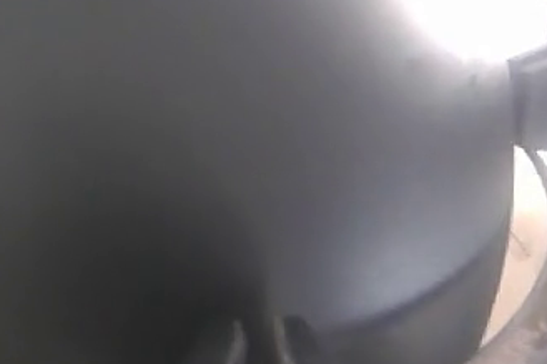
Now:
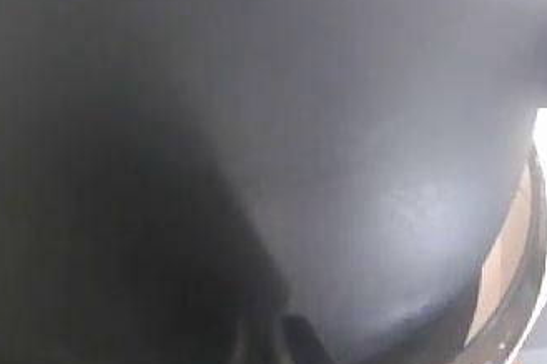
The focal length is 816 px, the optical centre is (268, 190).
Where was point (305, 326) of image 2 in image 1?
on the gripper
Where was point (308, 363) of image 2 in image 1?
on the gripper
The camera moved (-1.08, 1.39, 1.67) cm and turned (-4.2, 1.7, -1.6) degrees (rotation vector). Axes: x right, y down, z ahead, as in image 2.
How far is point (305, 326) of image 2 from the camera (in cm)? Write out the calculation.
Match in image 1: it moves with the camera, so can't triangulate
Depth: about 11.2 cm
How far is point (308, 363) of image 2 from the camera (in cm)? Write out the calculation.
Match in image 1: it moves with the camera, so can't triangulate
Depth: about 10.0 cm
